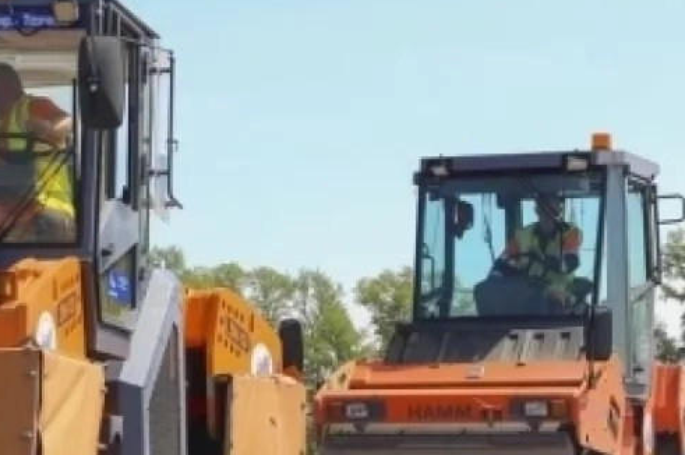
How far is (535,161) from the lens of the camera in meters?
19.5

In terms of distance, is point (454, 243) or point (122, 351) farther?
point (454, 243)

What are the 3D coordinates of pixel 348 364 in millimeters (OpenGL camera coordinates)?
(43, -1064, -18674)

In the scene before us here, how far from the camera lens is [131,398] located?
12765mm

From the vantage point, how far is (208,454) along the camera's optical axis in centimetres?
1433

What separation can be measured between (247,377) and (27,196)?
9.20 feet

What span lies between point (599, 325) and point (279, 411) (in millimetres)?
3995

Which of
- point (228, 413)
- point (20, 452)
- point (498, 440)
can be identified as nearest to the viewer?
point (20, 452)

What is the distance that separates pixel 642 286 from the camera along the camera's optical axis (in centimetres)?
1984

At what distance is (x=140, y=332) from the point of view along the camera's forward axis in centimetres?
1310

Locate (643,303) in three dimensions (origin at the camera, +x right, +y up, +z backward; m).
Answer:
(2.47, -0.63, -19.90)

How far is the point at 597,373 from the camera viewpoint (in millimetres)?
18024

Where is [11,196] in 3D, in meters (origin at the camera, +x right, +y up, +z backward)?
(-1.69, 0.16, -12.28)

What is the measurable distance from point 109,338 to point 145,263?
926 millimetres

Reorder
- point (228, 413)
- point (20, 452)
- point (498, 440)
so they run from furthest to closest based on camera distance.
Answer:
point (498, 440) > point (228, 413) > point (20, 452)

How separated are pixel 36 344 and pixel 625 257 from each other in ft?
29.1

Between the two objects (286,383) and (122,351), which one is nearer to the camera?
(122,351)

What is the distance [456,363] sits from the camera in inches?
735

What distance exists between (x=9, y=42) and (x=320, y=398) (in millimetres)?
6131

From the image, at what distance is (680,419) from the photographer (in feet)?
67.4

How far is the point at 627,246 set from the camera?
19375 millimetres

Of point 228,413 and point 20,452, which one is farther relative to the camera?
point 228,413

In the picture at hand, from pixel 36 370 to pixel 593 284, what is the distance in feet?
28.9
